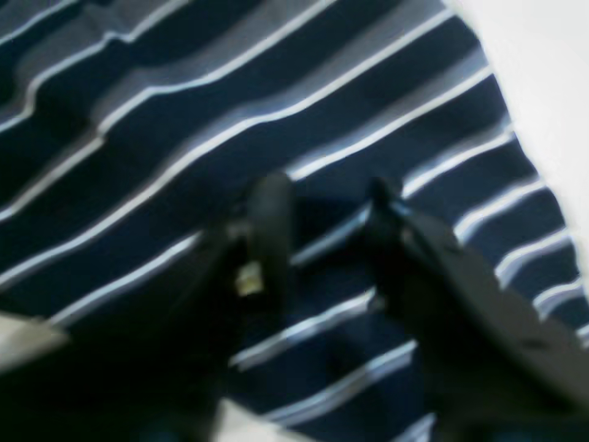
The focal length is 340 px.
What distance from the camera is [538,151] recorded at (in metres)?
0.146

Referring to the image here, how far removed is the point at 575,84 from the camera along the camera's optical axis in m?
0.139

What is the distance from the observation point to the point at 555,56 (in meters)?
0.138

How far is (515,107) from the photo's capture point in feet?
0.471

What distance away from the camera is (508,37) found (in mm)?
138

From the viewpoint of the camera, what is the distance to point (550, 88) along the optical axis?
14.0 cm

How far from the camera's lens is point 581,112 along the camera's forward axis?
0.460 ft

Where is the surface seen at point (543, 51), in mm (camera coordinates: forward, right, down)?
(138, 110, -75)

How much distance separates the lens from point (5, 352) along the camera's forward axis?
19.0 cm

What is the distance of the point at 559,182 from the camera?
148 millimetres

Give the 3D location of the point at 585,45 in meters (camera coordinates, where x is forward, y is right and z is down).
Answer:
(0.135, 0.128, -0.077)
